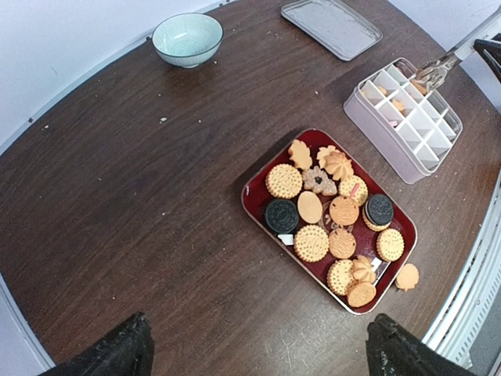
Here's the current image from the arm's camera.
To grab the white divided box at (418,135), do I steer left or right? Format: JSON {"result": "right"}
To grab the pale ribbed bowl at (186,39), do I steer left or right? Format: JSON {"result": "left"}
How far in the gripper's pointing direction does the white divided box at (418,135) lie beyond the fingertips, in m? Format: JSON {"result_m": 0.306}
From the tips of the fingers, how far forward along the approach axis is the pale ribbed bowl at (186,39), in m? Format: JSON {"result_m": 0.389}
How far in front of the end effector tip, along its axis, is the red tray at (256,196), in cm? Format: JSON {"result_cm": 25.1}
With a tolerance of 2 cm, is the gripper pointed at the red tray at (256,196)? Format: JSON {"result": false}
